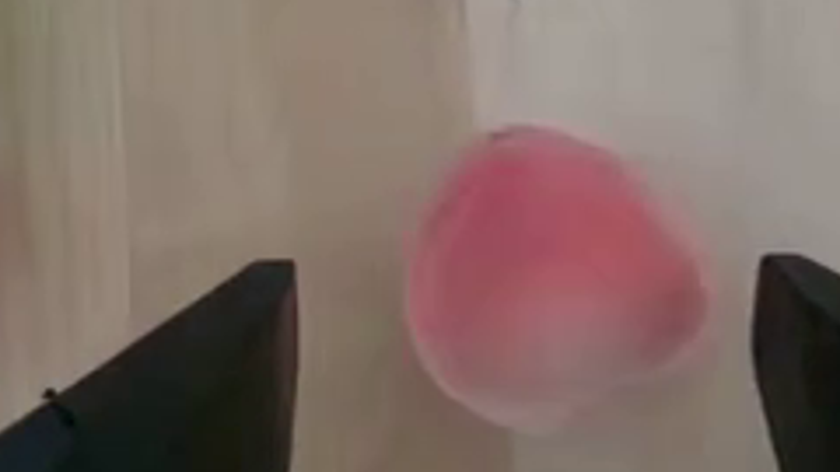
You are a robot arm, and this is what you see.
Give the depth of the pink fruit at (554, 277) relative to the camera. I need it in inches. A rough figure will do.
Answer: 5 in
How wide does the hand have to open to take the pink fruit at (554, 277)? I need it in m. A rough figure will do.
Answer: 0.03 m
